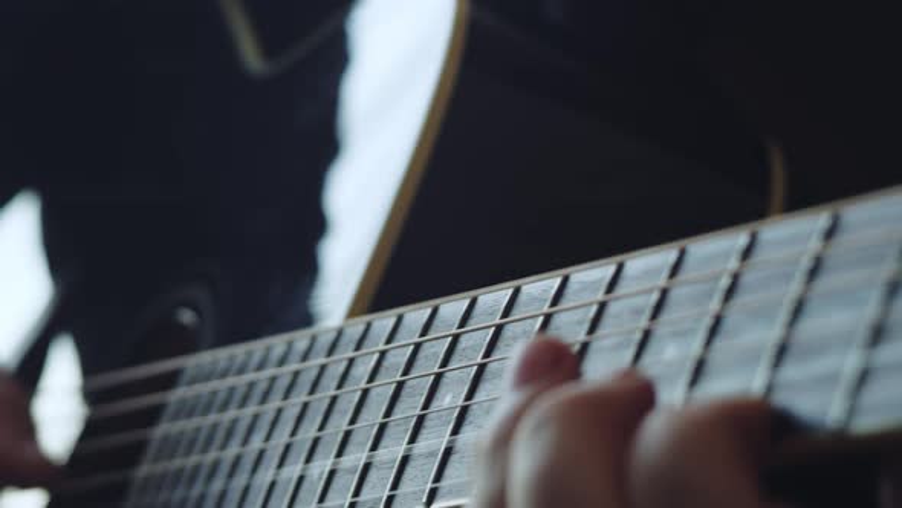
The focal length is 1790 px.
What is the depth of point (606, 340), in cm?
36.2
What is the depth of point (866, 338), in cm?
30.7
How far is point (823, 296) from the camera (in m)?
0.322
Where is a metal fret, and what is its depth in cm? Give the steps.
Position in the image: (792, 305)
Edge pixels: (755, 394), (832, 211)
Size in pixels = √((832 − 755)² + (394 − 211)²) = 199 px
Real size ≈ 3.6 cm
Depth = focal length × real size / size in pixels = 1790 × 3.6 / 199 = 32.4 cm
